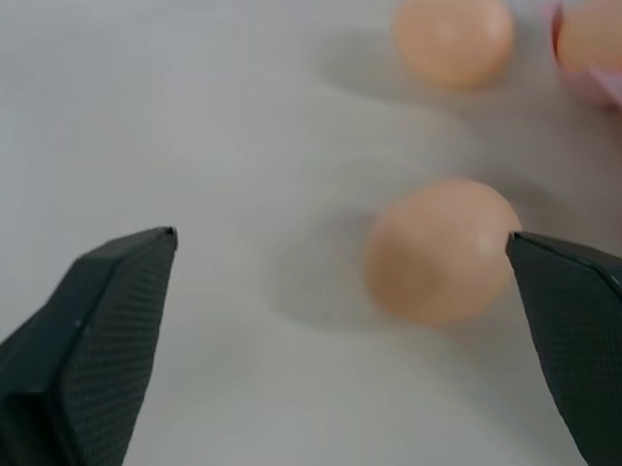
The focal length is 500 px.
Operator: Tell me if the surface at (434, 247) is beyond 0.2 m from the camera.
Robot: No.
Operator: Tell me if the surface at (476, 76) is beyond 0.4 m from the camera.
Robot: No.
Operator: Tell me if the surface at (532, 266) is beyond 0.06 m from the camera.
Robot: Yes.
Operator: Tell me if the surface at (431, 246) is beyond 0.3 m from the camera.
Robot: No.
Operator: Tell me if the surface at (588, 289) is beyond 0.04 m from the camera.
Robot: Yes.
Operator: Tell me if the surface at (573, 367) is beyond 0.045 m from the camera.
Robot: Yes.
